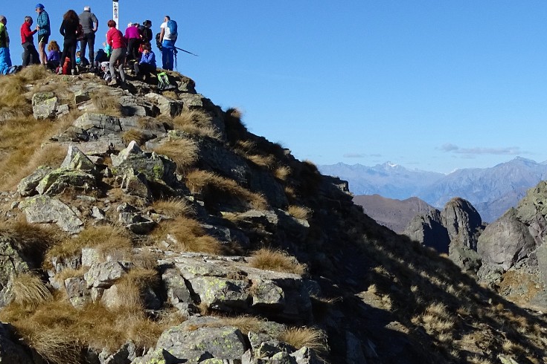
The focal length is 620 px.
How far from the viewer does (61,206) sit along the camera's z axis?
18.4 m

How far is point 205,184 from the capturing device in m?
22.6

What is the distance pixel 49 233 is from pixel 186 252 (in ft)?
12.0

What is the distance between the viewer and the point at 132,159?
2088 cm

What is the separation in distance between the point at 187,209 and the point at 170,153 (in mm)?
4215

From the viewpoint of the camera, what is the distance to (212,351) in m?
11.8

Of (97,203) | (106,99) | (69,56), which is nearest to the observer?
(97,203)

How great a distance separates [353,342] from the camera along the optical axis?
17.2 m

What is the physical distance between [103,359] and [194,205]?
8068 millimetres

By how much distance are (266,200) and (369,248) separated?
7.56 meters

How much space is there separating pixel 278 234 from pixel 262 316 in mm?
8348

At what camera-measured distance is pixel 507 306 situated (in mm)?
32654

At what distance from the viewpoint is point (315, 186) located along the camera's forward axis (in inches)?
1365

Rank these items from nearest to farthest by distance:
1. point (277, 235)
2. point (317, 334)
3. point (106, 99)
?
point (317, 334), point (277, 235), point (106, 99)

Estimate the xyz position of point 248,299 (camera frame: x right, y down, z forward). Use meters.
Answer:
(-0.55, 2.79, 14.92)

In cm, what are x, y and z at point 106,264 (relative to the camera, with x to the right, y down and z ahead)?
(-394, 197, 1545)

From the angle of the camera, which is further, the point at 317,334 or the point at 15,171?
the point at 15,171

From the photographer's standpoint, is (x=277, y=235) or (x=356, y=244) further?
(x=356, y=244)

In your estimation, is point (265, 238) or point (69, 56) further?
point (69, 56)

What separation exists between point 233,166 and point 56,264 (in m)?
10.8

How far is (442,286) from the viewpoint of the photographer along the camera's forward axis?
1207 inches

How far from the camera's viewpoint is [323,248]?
2641 cm

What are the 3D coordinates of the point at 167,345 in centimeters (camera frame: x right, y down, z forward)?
(-198, 312, 1217)
